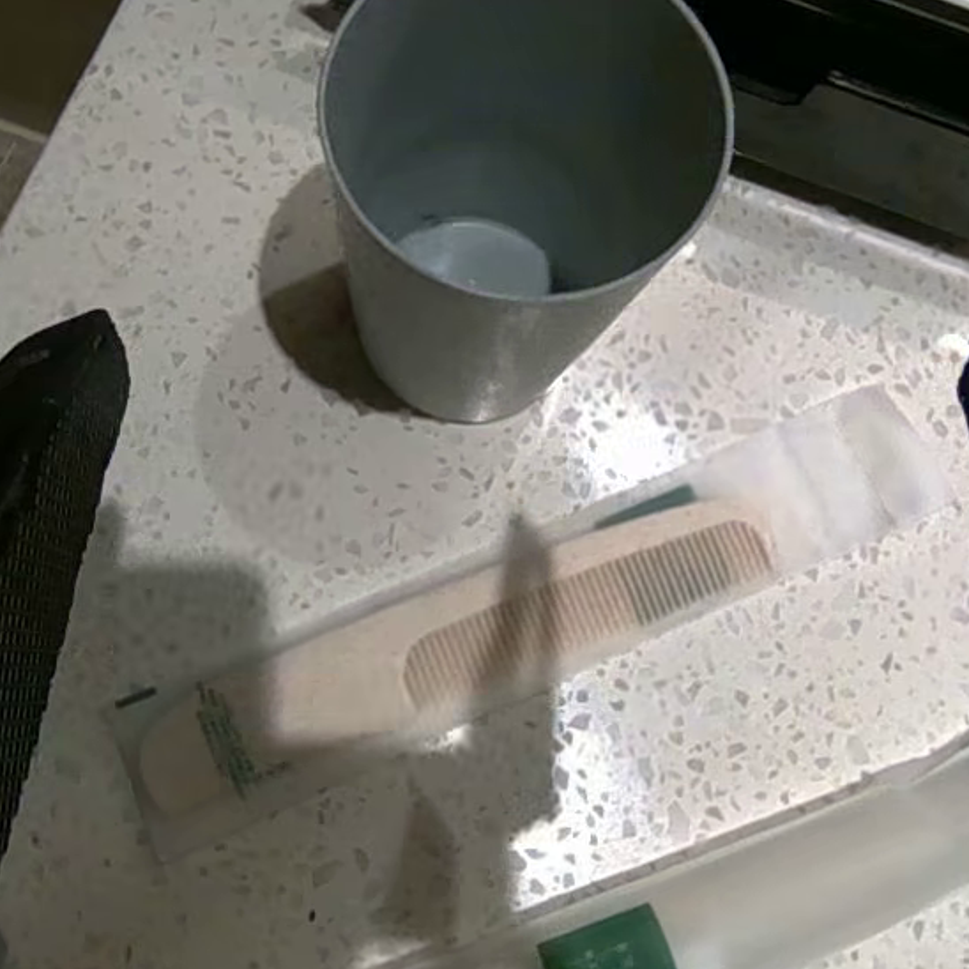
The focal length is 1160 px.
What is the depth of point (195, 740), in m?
0.28
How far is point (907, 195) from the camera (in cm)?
31.2
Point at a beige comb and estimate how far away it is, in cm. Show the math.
Location: (464, 646)
Opposite edges: (140, 773), (764, 530)
Apparent size = sqrt((764 - 140)^2 + (773 - 530)^2) = 670 px
True size ≈ 16.8 cm
Distance = focal length * true size / apparent size = 1160 * 16.8 / 670 = 29.1 cm
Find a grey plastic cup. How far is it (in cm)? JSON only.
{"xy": [527, 106], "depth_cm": 26.8}
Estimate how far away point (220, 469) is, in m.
0.30
